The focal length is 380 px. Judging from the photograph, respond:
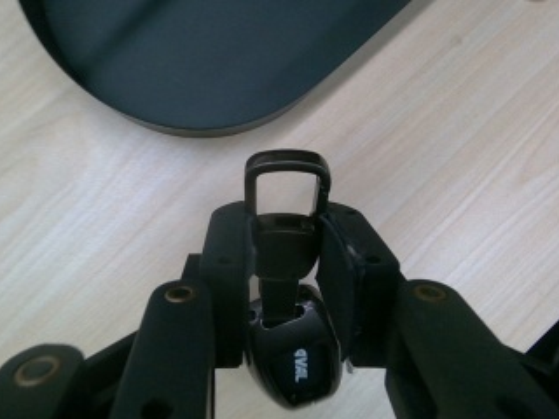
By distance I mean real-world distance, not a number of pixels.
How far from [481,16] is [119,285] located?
0.232 metres

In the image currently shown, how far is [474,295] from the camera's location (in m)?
0.212

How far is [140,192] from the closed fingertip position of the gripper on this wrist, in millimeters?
98

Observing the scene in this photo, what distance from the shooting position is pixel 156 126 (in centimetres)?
16.5

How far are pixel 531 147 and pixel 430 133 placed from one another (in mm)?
57

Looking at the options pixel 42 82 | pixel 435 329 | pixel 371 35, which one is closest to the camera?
pixel 435 329

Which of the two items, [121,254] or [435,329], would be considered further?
[121,254]

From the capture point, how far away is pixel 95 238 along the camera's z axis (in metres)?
0.179

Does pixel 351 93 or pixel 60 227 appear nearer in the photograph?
pixel 60 227

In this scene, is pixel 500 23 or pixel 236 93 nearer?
pixel 236 93

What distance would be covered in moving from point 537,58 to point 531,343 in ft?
0.504

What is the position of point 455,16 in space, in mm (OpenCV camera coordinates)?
(90, -100, 203)

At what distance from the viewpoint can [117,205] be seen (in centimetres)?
18.0

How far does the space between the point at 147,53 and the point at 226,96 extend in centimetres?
4.3

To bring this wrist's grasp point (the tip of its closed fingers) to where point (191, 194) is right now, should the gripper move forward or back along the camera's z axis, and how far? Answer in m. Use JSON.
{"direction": "forward", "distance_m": 0.072}

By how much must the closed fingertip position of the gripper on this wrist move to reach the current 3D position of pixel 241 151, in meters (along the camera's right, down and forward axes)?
(-0.019, -0.037, 0.075)

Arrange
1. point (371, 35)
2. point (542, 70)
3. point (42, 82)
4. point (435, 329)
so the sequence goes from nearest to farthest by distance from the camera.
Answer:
1. point (435, 329)
2. point (42, 82)
3. point (371, 35)
4. point (542, 70)

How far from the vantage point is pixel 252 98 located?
18.9 centimetres

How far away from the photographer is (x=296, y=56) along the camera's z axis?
19.1cm

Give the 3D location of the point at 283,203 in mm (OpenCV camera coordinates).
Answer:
(2, -3, 193)

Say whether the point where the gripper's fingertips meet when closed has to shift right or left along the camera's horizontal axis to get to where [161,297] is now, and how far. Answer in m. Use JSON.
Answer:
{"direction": "left", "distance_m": 0.022}

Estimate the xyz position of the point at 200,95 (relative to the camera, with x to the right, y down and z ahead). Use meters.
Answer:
(-0.039, -0.056, 0.184)

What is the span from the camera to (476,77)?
207 millimetres

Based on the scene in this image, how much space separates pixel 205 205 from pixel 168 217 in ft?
0.063

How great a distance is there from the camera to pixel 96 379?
0.200 ft

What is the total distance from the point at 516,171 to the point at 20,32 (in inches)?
10.27

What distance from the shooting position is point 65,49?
17.2cm
